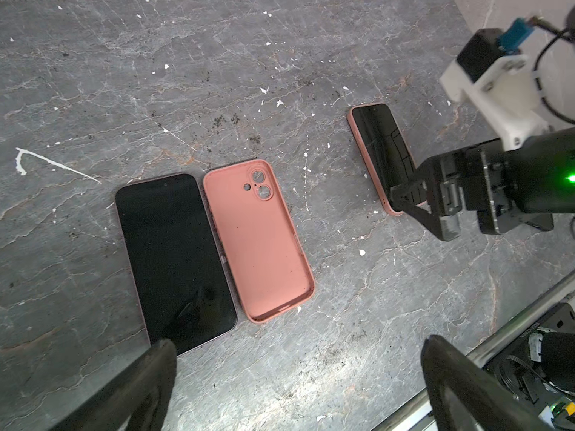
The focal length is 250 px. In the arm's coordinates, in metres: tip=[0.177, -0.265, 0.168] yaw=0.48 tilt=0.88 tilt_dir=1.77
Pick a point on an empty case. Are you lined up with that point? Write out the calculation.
Empty case: pixel (257, 240)
Where the gripper would land if lowered vertically: (243, 334)
Offset right in the image ~ 0.008 m
Offset up in the image ~ 0.085 m
Image right, in the arm's axes = (cos(yaw), sin(yaw)) = (cos(0.48), sin(0.48)) = (0.887, 0.462)
Image up, in the arm's axes = (-sin(yaw), cos(yaw)) = (-0.462, 0.887)
Move = offset right * image right + offset up * image up = 0.008 * (0.887, 0.462) + 0.085 * (-0.462, 0.887) = (-0.032, 0.079) m
New position = tip + move = (0.177, -0.265) + (-0.032, 0.079) = (0.145, -0.186) m
Distance to move = sqrt((-0.032)**2 + 0.079**2) = 0.085 m
Lined up (within 0.02 m)? 0.085 >= 0.02, so no
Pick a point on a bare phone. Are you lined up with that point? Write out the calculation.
Bare phone: pixel (175, 263)
Where the gripper would land if lowered vertically: (243, 334)
Offset right in the image ~ -0.066 m
Offset up in the image ~ 0.057 m
Image right, in the arm's axes = (cos(yaw), sin(yaw)) = (cos(0.48), sin(0.48)) = (0.887, 0.462)
Image up, in the arm's axes = (-sin(yaw), cos(yaw)) = (-0.462, 0.887)
Move = offset right * image right + offset up * image up = -0.066 * (0.887, 0.462) + 0.057 * (-0.462, 0.887) = (-0.085, 0.020) m
New position = tip + move = (0.177, -0.265) + (-0.085, 0.020) = (0.092, -0.245) m
Distance to move = sqrt((-0.085)**2 + 0.020**2) = 0.087 m
Lined up (within 0.02 m)? 0.087 >= 0.02, so no
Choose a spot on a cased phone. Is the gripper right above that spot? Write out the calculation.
Cased phone: pixel (377, 146)
Where the gripper would land if lowered vertically: (243, 334)
Offset right in the image ~ 0.160 m
Offset up in the image ~ 0.214 m
Image right, in the arm's axes = (cos(yaw), sin(yaw)) = (cos(0.48), sin(0.48)) = (0.887, 0.462)
Image up, in the arm's axes = (-sin(yaw), cos(yaw)) = (-0.462, 0.887)
Move = offset right * image right + offset up * image up = 0.160 * (0.887, 0.462) + 0.214 * (-0.462, 0.887) = (0.043, 0.264) m
New position = tip + move = (0.177, -0.265) + (0.043, 0.264) = (0.220, -0.001) m
Distance to move = sqrt(0.043**2 + 0.264**2) = 0.267 m
Lined up (within 0.02 m)? 0.267 >= 0.02, so no
